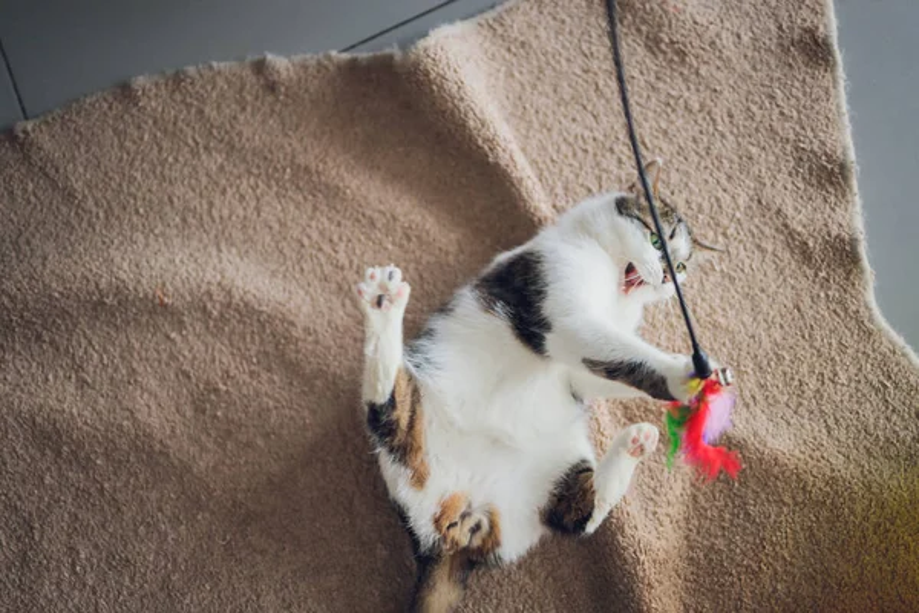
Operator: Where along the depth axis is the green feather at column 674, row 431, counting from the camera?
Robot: 106.7 centimeters
